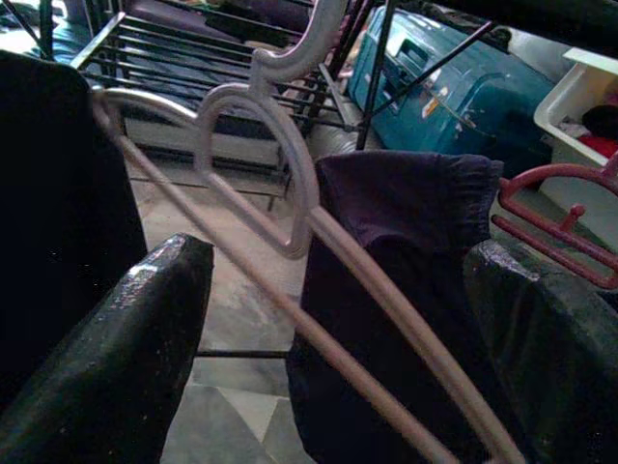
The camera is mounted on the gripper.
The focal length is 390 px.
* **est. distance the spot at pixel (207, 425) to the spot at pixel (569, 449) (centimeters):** 82.9
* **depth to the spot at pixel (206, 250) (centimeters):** 9.1
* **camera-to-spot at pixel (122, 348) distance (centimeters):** 6.0
